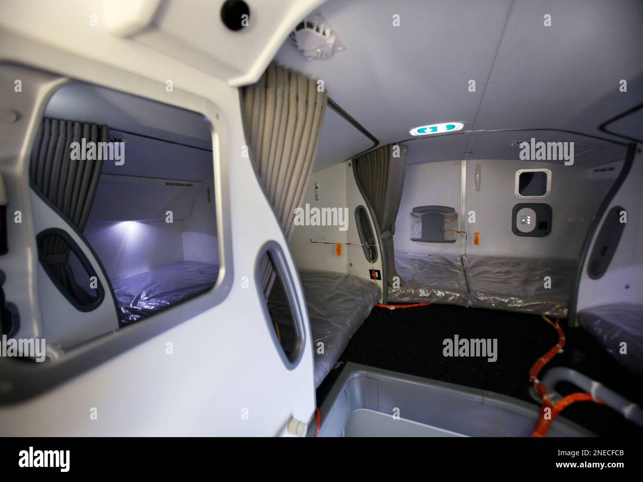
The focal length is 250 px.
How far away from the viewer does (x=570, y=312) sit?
2.58 metres

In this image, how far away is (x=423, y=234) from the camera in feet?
15.7

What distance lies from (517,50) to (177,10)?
5.10ft

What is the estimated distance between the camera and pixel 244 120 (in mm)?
1196

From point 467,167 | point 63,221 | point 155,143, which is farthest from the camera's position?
point 467,167

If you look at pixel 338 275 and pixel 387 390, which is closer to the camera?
pixel 387 390

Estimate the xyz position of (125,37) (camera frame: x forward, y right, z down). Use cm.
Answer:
(72, -58, -60)

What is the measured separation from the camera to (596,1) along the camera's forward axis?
95 cm

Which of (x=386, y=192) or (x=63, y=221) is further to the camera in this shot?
(x=386, y=192)

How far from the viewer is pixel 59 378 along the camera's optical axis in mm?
570

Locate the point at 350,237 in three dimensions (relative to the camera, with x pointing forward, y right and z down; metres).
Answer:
(3.70, 0.44, -0.05)

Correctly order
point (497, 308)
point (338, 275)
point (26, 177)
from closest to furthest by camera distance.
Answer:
point (26, 177)
point (497, 308)
point (338, 275)

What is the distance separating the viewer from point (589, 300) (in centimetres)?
257

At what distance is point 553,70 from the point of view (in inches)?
56.7

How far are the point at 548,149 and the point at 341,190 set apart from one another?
9.69 feet

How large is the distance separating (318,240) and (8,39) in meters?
3.56

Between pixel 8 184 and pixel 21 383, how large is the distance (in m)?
0.55

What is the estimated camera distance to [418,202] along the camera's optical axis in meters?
4.78

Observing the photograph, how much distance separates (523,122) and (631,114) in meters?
0.68

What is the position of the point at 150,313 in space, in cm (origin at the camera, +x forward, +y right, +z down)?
(259, -181, 77)

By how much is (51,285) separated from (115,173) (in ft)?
6.49

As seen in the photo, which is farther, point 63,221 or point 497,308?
point 497,308

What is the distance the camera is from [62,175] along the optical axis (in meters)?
1.83
